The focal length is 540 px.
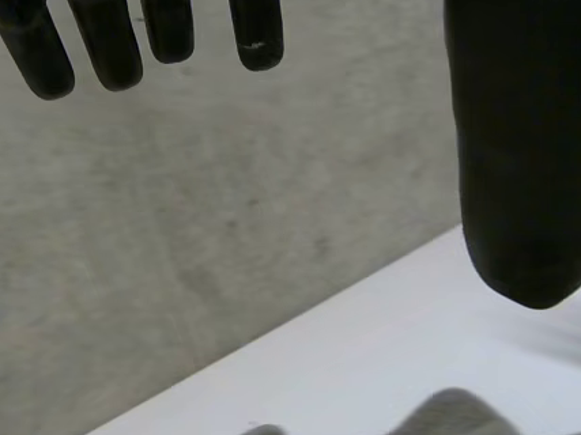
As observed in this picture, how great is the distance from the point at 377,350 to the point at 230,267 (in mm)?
208

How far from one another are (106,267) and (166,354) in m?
0.131

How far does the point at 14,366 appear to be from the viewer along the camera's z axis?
564mm

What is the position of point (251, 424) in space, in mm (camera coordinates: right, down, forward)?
(-40, 209, 545)

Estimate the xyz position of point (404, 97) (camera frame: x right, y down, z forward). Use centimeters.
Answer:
(17.2, -18.3, 81.4)

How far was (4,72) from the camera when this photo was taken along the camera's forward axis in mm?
542

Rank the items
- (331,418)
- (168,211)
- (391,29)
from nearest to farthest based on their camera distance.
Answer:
(331,418) < (168,211) < (391,29)

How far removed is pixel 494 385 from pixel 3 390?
19.57 inches

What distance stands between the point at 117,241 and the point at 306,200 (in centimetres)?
26.0

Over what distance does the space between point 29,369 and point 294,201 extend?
0.379m

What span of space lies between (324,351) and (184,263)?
19.9cm

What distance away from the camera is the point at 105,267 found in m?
0.607

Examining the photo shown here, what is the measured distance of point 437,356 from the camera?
56.5cm

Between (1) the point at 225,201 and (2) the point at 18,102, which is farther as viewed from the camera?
(1) the point at 225,201

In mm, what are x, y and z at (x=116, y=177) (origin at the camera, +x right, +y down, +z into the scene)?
(-202, -47, 608)

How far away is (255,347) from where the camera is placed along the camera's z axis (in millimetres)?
685

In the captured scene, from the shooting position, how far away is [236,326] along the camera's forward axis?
2.271ft

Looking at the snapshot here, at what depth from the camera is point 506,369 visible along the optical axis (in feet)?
1.701

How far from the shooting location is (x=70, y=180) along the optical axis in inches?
22.95

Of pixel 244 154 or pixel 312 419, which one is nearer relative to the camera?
pixel 312 419

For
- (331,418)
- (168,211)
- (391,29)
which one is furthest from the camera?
(391,29)

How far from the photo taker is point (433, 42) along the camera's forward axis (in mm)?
837
